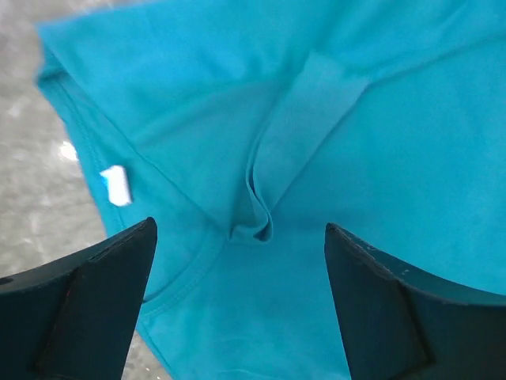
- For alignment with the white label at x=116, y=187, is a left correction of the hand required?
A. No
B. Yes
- B
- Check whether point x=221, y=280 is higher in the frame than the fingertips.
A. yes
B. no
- B
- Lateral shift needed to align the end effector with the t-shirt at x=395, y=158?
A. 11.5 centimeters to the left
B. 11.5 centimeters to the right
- B
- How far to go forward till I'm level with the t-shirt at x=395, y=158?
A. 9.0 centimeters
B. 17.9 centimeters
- A
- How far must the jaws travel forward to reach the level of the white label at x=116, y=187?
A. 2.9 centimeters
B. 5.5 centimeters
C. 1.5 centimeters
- B
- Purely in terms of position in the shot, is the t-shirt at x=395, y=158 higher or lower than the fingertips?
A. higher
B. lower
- A
